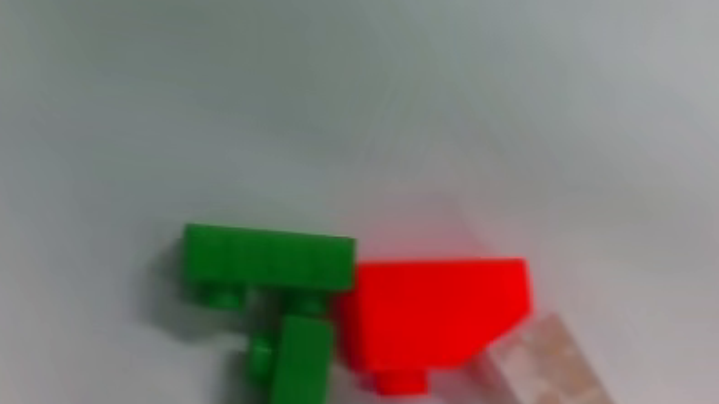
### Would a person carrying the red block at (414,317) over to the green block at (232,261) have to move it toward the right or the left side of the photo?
left

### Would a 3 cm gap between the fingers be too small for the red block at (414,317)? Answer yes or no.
No

